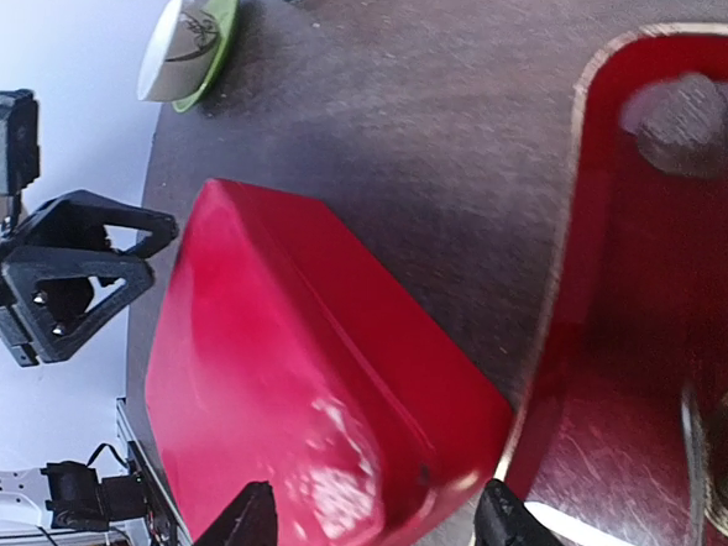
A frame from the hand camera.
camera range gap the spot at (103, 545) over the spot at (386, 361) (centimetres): 47.5
